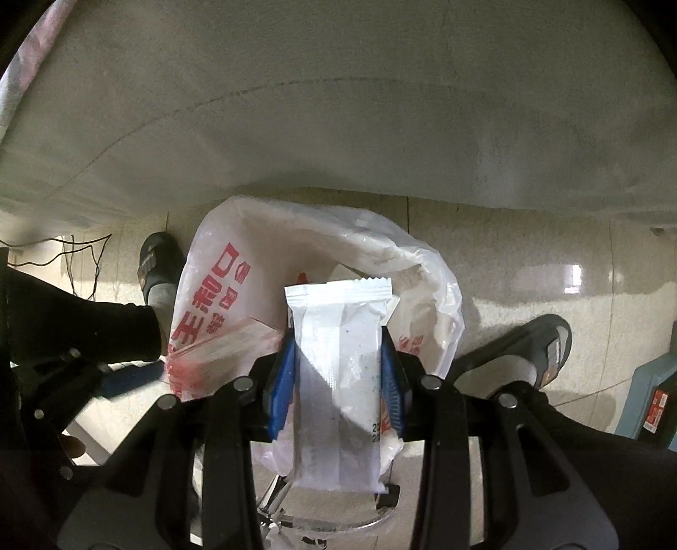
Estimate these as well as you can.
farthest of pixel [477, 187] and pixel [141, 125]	pixel [477, 187]
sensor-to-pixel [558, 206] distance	16 cm
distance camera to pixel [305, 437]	9 cm
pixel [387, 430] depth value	19 cm
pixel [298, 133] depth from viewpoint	11 cm
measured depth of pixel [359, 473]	9 cm
